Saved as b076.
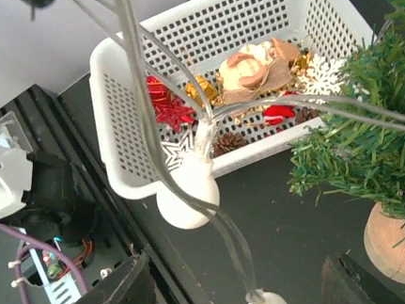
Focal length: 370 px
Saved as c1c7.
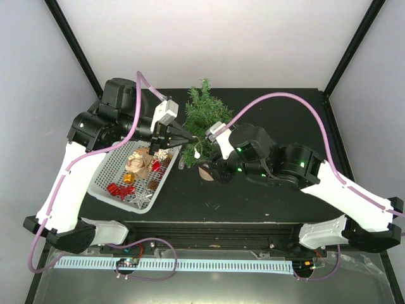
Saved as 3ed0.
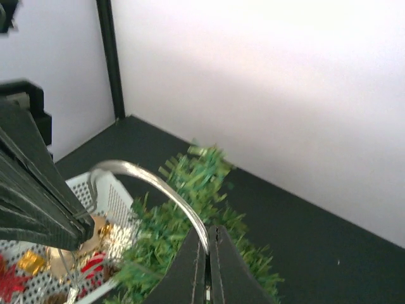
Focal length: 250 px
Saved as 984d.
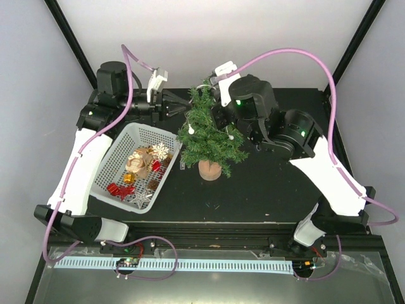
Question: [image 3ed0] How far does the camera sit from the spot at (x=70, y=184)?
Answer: 567 mm.

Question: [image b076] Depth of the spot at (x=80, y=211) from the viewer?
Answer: 491 mm.

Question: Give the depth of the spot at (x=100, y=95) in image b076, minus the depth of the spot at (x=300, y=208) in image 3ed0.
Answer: -215 mm.

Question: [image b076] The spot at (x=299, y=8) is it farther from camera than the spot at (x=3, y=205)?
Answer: Yes.

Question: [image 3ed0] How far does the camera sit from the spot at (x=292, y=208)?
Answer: 705 mm.

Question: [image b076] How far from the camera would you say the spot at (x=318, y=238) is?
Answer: 437 mm.

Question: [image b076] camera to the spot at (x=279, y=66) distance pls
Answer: 528 mm.

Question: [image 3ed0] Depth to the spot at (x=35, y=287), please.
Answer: 493 mm.

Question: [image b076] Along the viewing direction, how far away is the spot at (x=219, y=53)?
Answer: 587 mm.

